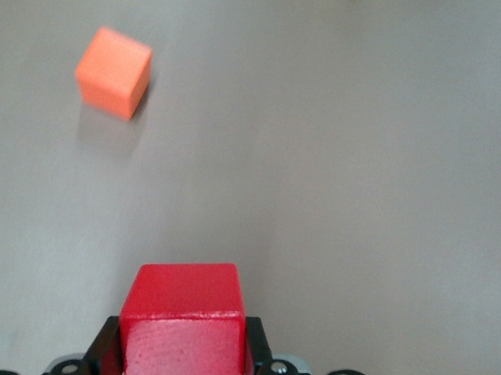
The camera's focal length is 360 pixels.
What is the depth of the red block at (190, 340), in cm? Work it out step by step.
Physical size ≈ 4.8 cm
Edges: (121, 340), (245, 340)
Size in the image = 245 - 121 = 124 px
Distance from the camera = focal length × physical size / size in the image = 360 × 4.8 / 124 = 13.9 cm
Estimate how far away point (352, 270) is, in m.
0.355
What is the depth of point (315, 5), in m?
0.421
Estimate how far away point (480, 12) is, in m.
0.473
